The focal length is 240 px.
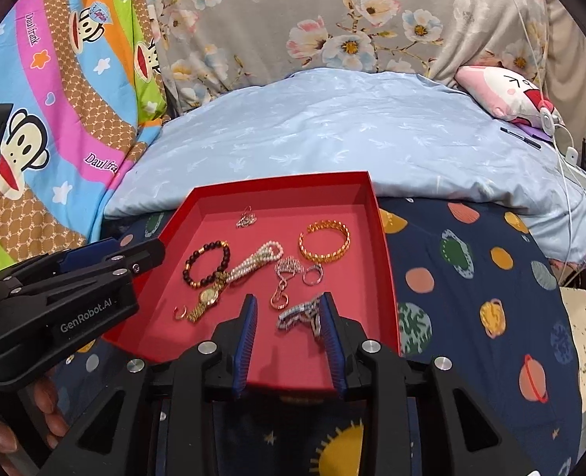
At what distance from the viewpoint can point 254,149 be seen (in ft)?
1.370

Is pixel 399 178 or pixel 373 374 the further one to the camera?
pixel 399 178

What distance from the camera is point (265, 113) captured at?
2.019 feet

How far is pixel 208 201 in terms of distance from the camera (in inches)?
13.15

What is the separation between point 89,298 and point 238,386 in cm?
6.2

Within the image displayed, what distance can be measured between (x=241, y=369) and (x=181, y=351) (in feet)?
0.539

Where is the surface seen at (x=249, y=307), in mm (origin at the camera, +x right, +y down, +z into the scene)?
(-20, 32, 107)

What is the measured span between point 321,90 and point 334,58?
23.1 cm

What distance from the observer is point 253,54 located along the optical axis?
2.599 ft

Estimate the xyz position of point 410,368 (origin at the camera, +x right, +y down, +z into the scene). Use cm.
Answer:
(4.1, 4.5, 6.8)

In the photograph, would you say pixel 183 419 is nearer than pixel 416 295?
Yes

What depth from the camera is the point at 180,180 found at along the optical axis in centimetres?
38.0

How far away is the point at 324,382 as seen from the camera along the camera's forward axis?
16.0 cm

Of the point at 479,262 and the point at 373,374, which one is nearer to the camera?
the point at 373,374

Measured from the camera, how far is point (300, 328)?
0.649ft

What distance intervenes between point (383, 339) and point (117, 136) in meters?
0.742

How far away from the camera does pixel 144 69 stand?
2.089 feet
